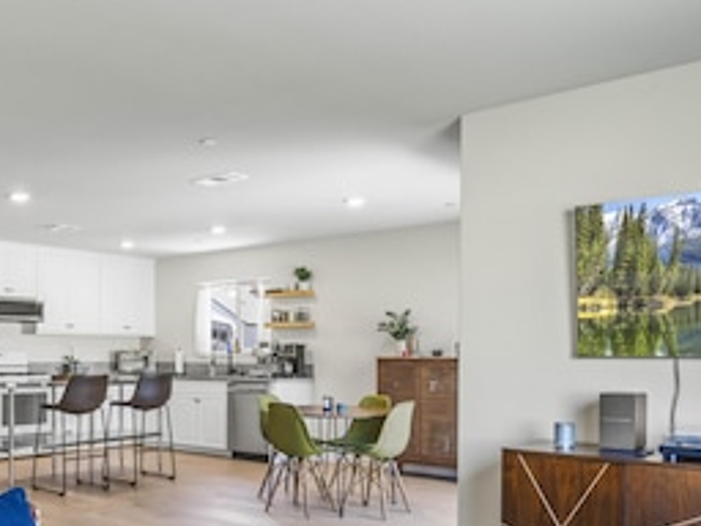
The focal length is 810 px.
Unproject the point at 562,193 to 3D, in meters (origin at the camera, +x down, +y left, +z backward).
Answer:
(-0.30, -0.95, -4.03)

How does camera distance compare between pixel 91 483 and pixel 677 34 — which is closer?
pixel 677 34

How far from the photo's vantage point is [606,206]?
3.90 meters

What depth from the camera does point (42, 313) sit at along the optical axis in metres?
8.45

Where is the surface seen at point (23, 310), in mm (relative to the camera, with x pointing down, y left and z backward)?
(509, 3507, -8203)

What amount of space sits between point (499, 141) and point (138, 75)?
1.79 m

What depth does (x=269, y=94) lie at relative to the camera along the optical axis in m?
3.91

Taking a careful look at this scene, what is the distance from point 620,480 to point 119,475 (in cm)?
481

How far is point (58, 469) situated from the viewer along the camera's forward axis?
23.1ft

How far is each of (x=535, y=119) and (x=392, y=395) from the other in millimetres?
3976

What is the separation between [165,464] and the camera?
7720 mm

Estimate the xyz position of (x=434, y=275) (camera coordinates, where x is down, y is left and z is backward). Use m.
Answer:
(0.16, -0.74, -7.89)

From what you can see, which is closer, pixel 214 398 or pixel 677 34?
pixel 677 34

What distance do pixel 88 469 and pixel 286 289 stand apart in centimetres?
295

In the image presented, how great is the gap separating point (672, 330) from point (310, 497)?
3.29 meters

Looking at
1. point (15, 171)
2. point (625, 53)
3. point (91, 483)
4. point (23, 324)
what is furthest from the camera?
point (23, 324)

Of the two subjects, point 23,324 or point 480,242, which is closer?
point 480,242

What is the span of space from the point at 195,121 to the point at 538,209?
177cm

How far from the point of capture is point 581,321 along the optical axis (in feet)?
12.8

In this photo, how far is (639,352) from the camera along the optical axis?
3.75m

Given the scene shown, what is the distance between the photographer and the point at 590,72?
3.84 metres

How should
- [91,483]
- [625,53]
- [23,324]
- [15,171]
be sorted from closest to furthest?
[625,53] < [15,171] < [91,483] < [23,324]

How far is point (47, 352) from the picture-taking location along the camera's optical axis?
29.1 ft
